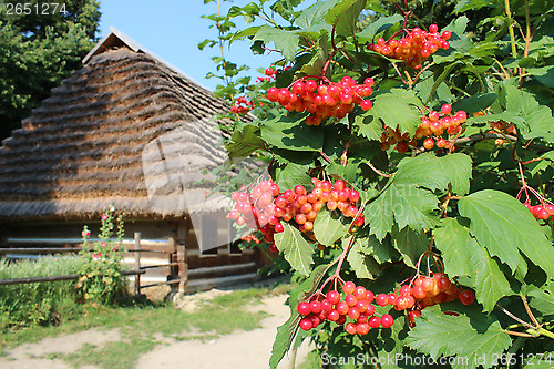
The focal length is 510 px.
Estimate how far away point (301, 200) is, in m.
0.489
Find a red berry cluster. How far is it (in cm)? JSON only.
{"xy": [291, 206], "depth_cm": 49.9}
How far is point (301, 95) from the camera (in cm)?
47.1
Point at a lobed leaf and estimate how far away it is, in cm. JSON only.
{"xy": [457, 332], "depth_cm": 48.8}
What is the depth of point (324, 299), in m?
0.498
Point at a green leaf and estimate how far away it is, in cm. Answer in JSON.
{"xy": [295, 317], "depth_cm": 50.3}
